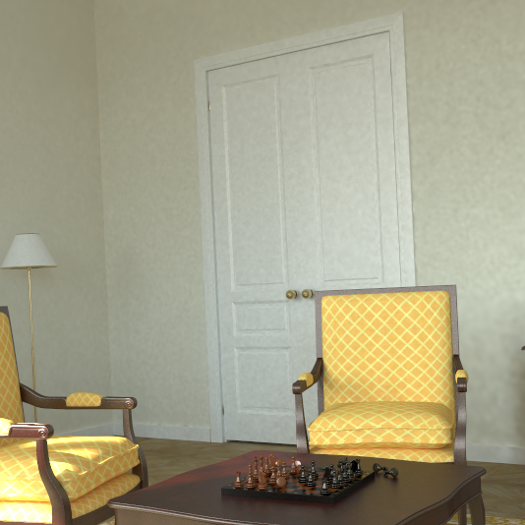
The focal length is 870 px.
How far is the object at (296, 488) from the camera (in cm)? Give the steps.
Edges: (221, 491), (375, 477)
Real size ≈ 48.0 cm
Size in the image = √((375 − 221)² + (491 − 477)²) = 155 px
Distance = focal length × real size ÷ size in the image = 870 × 48.0 ÷ 155 = 269.4 cm
